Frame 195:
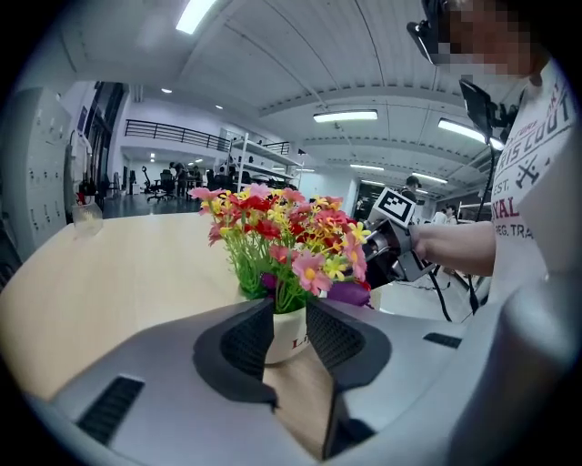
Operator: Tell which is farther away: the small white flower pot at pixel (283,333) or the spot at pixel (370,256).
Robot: The spot at pixel (370,256)
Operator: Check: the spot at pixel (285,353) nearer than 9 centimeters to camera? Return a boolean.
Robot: False
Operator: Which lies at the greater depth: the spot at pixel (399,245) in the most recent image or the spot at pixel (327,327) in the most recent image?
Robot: The spot at pixel (399,245) in the most recent image
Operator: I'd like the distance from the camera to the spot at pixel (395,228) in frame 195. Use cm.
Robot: Approx. 17.6 centimeters
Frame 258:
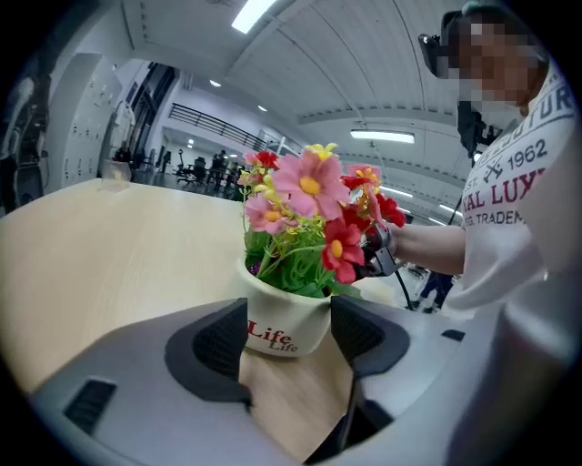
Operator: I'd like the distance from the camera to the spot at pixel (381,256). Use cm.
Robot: Approx. 19.7 centimeters
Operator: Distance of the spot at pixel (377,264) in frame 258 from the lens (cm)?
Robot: Approx. 19.6 centimeters
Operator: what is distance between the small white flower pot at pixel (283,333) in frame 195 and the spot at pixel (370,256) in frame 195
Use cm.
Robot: Approx. 15.8 centimeters
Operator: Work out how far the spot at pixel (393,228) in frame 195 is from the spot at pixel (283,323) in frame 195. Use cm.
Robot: Approx. 19.1 centimeters
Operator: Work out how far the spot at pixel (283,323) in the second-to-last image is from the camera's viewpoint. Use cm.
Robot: Approx. 11.1 centimeters
